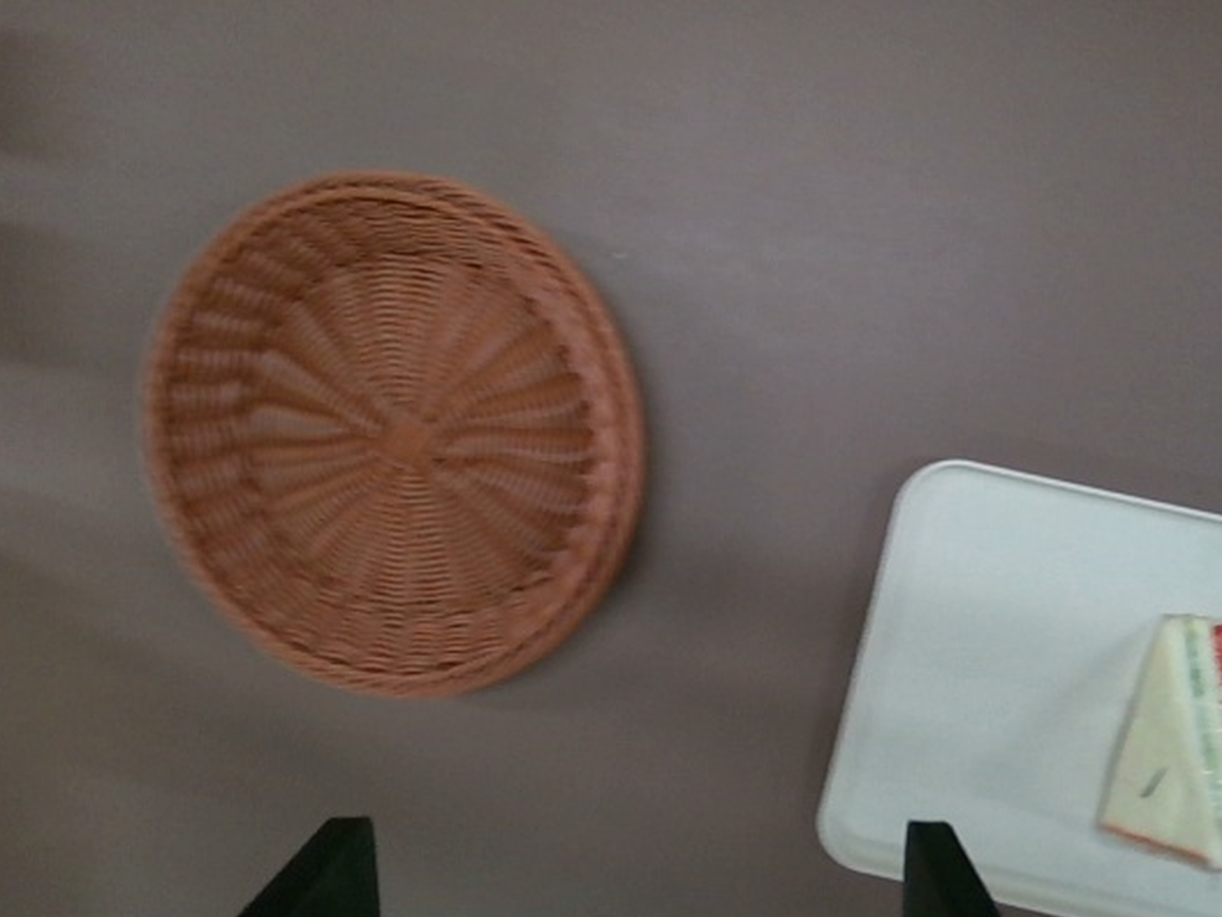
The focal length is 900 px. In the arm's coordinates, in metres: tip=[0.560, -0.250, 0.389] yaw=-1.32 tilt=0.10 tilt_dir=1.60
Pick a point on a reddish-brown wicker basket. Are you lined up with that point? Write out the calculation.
Reddish-brown wicker basket: pixel (392, 427)
Spot straight below the gripper: (751, 535)
Offset right in the picture ≈ -0.216 m
Offset up in the picture ≈ 0.069 m
Picture right, in the arm's axes = (cos(yaw), sin(yaw)) = (cos(-1.32), sin(-1.32)) = (0.248, -0.969)
Picture up, in the arm's axes = (-sin(yaw), cos(yaw)) = (0.969, 0.248)
Move = offset right * picture right + offset up * picture up = -0.216 * (0.248, -0.969) + 0.069 * (0.969, 0.248) = (0.013, 0.226) m
Target = tip + move = (0.560, -0.250) + (0.013, 0.226) = (0.573, -0.024) m
Distance to move = sqrt(0.013^2 + 0.226^2) = 0.226 m
Lined up (within 0.02 m)? 0.226 >= 0.02, so no
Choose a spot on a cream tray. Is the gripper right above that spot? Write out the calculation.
Cream tray: pixel (987, 647)
Spot straight below the gripper: (751, 535)
Offset right in the picture ≈ 0.141 m
Offset up in the picture ≈ -0.068 m
Picture right, in the arm's axes = (cos(yaw), sin(yaw)) = (cos(-1.32), sin(-1.32)) = (0.248, -0.969)
Picture up, in the arm's axes = (-sin(yaw), cos(yaw)) = (0.969, 0.248)
Move = offset right * picture right + offset up * picture up = 0.141 * (0.248, -0.969) + (-0.068) * (0.969, 0.248) = (-0.031, -0.153) m
Target = tip + move = (0.560, -0.250) + (-0.031, -0.153) = (0.529, -0.403) m
Distance to move = sqrt((-0.031)^2 + (-0.153)^2) = 0.156 m
Lined up (within 0.02 m)? 0.156 >= 0.02, so no
